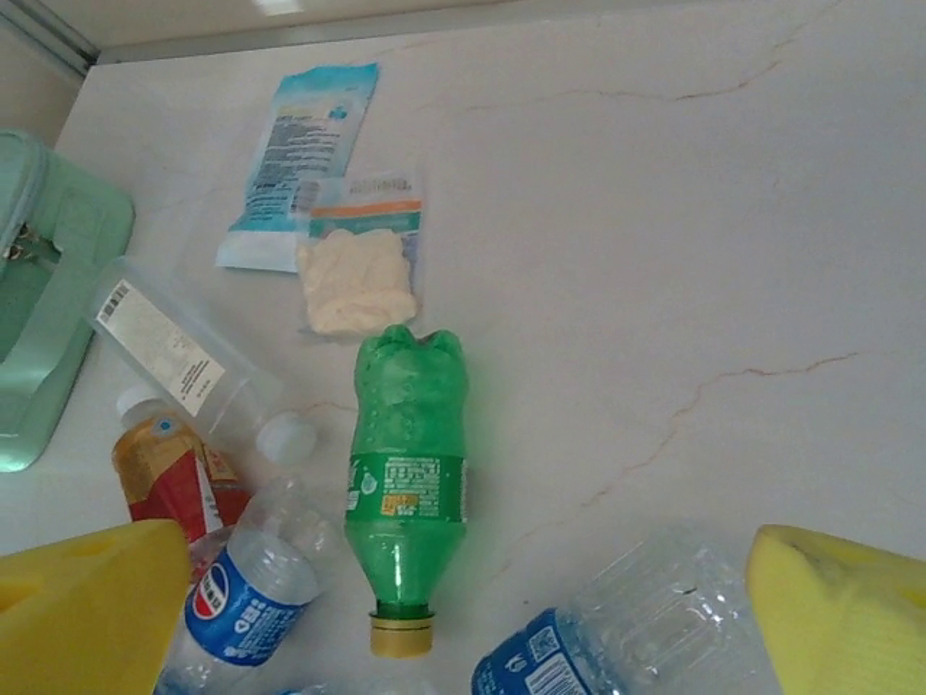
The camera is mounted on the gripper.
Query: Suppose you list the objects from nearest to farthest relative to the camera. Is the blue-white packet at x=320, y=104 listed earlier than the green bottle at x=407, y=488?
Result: no
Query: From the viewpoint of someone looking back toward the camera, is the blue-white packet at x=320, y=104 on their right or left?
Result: right
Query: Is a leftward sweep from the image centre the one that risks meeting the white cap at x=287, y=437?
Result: yes
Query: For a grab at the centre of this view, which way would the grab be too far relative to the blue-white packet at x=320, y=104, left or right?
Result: right
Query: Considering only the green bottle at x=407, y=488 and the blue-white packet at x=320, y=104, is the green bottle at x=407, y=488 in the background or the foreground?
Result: the foreground
